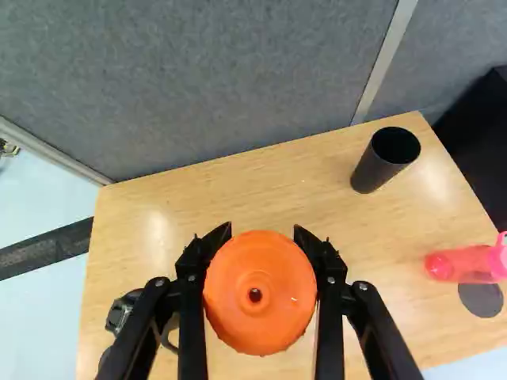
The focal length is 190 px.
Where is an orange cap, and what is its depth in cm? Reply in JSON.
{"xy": [243, 271], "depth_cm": 11.3}
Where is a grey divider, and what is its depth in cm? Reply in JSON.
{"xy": [139, 87], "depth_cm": 39.5}
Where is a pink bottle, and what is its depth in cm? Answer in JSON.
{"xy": [474, 264], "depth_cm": 31.1}
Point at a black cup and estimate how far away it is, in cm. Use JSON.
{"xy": [393, 148], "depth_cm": 41.7}
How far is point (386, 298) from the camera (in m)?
0.419
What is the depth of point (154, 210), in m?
0.579
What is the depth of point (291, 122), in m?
0.571
